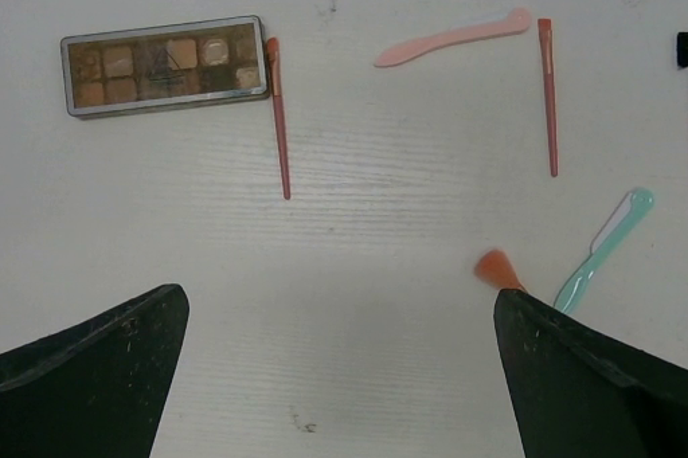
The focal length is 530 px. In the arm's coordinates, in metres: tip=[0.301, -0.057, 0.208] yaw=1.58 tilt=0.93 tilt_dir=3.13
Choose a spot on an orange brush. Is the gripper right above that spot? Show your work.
Orange brush: pixel (495, 269)
Where the gripper would land: (342, 276)
Error right in the picture ≈ 0.098 m
Error up in the picture ≈ 0.005 m
Picture right, in the arm's axes = (cos(yaw), sin(yaw)) = (cos(1.58), sin(1.58)) = (-0.009, 1.000)
Picture up, in the arm's axes = (-sin(yaw), cos(yaw)) = (-1.000, -0.009)
Move = error right * picture right + error up * picture up = 0.098 * (-0.009, 1.000) + 0.005 * (-1.000, -0.009) = (-0.006, 0.098) m
Target = tip + move = (0.301, -0.057) + (-0.006, 0.098) = (0.295, 0.041) m
Distance to move = sqrt((-0.006)^2 + 0.098^2) = 0.098 m
Lined up (within 0.02 m)? 0.098 >= 0.02, so no
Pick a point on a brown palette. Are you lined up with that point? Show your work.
Brown palette: pixel (196, 63)
Where the gripper would land: (342, 276)
Error right in the picture ≈ -0.095 m
Error up in the picture ≈ 0.135 m
Picture right, in the arm's axes = (cos(yaw), sin(yaw)) = (cos(1.58), sin(1.58)) = (-0.009, 1.000)
Picture up, in the arm's axes = (-sin(yaw), cos(yaw)) = (-1.000, -0.009)
Move = error right * picture right + error up * picture up = -0.095 * (-0.009, 1.000) + 0.135 * (-1.000, -0.009) = (-0.134, -0.096) m
Target = tip + move = (0.301, -0.057) + (-0.134, -0.096) = (0.167, -0.153) m
Distance to move = sqrt((-0.134)^2 + (-0.096)^2) = 0.165 m
Lined up (within 0.02 m)? 0.165 >= 0.02, so no
